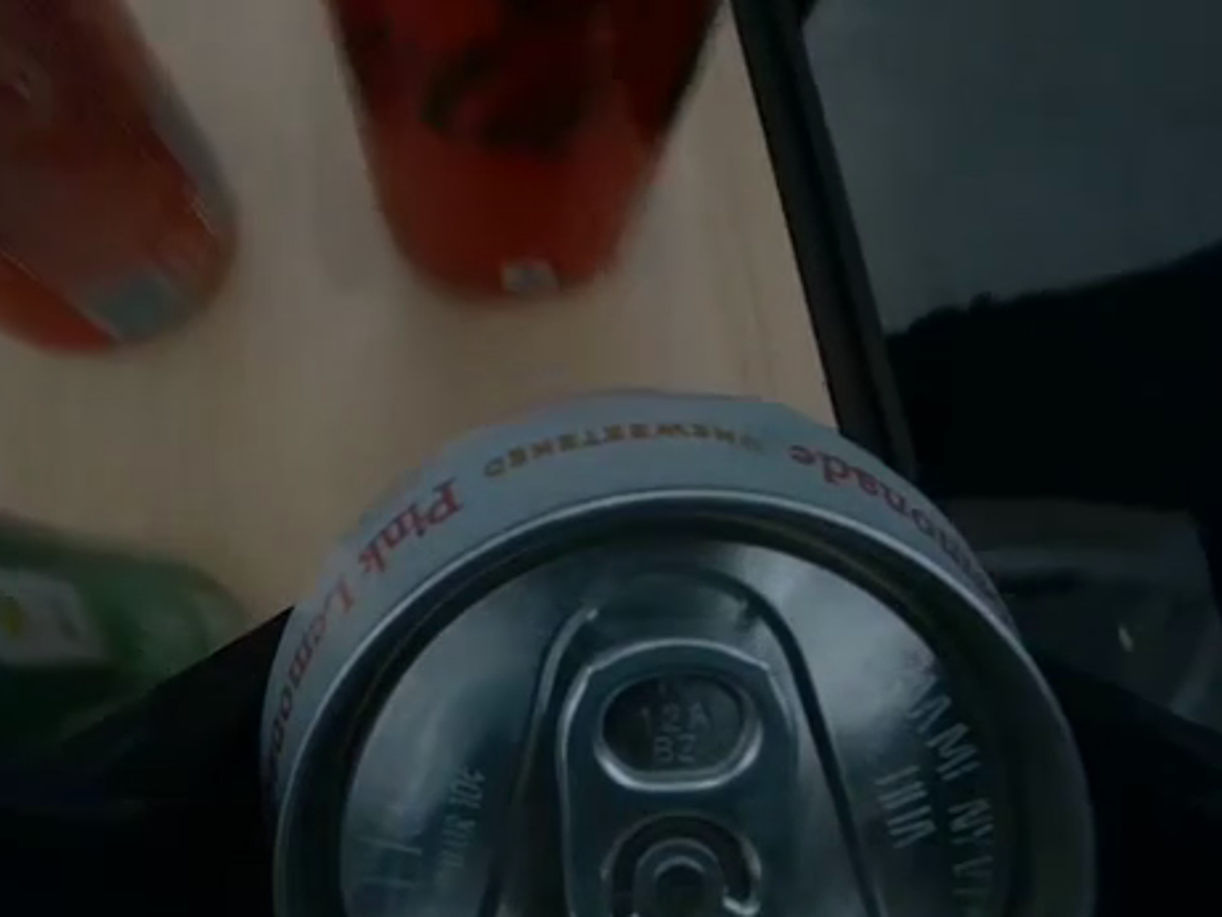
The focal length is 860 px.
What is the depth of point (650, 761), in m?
0.066
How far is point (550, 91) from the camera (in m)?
0.121
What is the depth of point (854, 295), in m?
0.243
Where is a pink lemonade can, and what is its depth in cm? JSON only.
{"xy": [661, 690], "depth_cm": 6.6}
